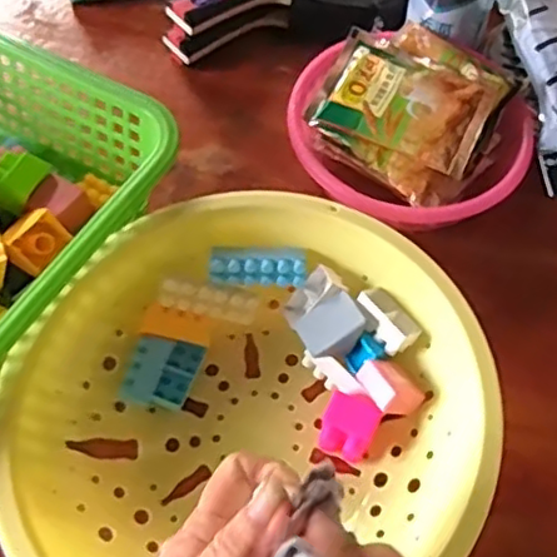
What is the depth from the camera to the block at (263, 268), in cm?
46.0
